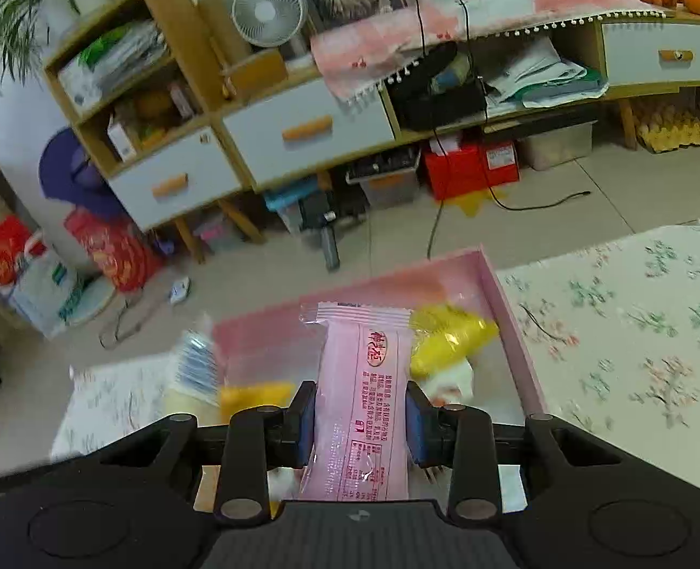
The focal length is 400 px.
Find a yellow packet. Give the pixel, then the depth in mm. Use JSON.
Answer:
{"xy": [449, 338], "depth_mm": 233}

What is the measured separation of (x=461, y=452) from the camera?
0.073 m

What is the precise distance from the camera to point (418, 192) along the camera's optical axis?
3.386 feet

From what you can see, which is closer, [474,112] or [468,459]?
[468,459]

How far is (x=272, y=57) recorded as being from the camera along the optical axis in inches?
31.12

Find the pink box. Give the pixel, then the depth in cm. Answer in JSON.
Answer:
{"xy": [514, 340], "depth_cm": 22.8}

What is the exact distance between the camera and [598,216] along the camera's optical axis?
75.2 cm

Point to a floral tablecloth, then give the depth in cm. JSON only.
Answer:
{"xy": [657, 346], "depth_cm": 21.7}

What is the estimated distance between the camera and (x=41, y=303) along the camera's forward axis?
1.235m

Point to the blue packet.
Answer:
[195, 362]

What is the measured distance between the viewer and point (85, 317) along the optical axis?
1.282 m

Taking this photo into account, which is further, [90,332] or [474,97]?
[90,332]

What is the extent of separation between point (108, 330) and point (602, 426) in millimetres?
1351

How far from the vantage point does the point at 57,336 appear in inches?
51.66

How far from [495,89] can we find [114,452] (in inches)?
37.70

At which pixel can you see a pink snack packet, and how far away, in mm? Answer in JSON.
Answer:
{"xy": [365, 400], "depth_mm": 123}

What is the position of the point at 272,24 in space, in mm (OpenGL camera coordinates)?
(-186, 614, -791)

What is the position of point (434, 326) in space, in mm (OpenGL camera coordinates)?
(53, -26, -248)

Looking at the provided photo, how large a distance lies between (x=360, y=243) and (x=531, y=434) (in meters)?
0.911

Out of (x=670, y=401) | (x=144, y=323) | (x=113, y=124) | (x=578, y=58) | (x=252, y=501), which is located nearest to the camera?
(x=252, y=501)

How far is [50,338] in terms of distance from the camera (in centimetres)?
133.2

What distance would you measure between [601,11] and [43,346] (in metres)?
2.159
